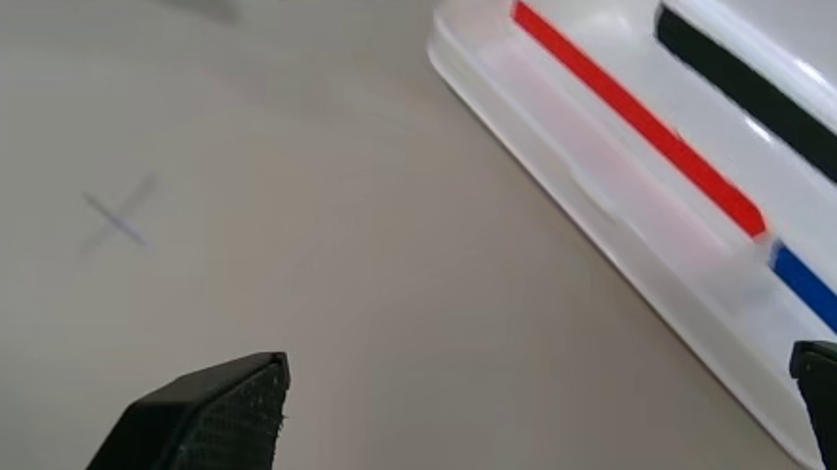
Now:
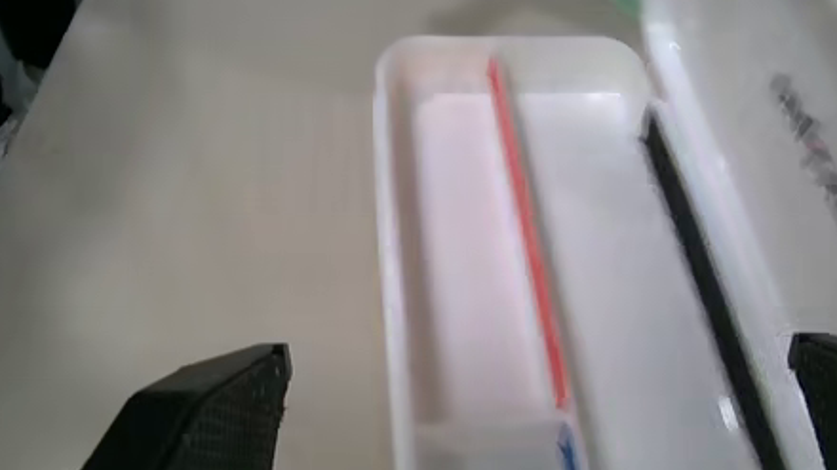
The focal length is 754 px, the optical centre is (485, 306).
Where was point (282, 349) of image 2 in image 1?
on the gripper
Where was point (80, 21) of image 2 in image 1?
out of view
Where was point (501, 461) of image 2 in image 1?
hidden
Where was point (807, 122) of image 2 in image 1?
moved
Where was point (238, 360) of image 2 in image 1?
on the gripper
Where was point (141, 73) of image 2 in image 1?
out of view
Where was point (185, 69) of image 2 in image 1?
out of view
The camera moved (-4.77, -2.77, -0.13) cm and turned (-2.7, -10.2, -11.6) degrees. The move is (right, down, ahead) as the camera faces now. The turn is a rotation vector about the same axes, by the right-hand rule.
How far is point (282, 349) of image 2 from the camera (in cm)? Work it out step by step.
In image 1: it moves with the camera, so can't triangulate
Depth: about 10.3 cm
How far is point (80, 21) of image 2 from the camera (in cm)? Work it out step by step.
In image 1: out of view, so can't triangulate
Depth: about 25.8 cm
